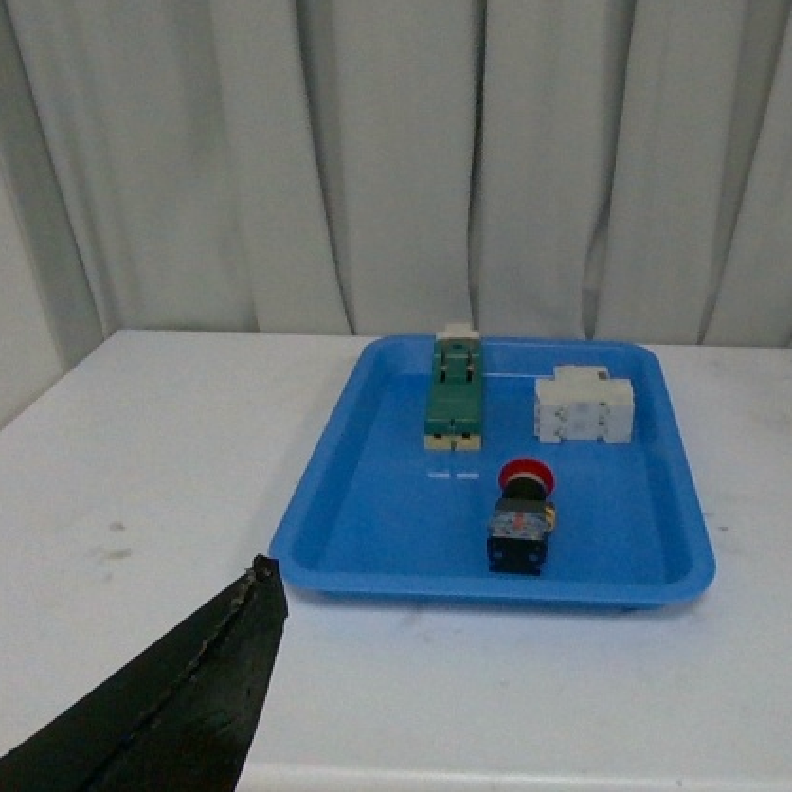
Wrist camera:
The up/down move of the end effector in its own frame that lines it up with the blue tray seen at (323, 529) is 243 mm down.
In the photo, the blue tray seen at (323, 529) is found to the left of the gripper.
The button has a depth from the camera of 482 mm.
